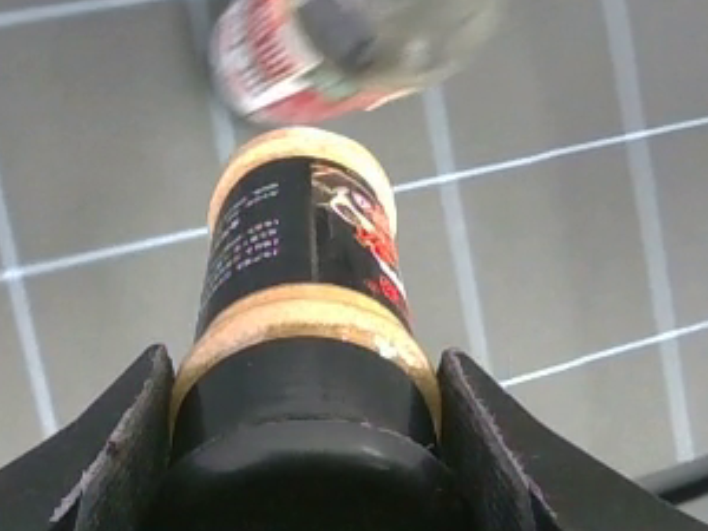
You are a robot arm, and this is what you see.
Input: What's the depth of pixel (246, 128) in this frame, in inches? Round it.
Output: around 17 in
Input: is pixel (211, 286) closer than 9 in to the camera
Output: yes
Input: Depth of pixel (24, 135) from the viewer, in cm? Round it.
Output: around 40 cm
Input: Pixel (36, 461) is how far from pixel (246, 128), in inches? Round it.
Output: around 13 in
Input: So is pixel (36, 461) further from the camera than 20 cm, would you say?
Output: no
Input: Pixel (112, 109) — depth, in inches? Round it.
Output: around 16 in
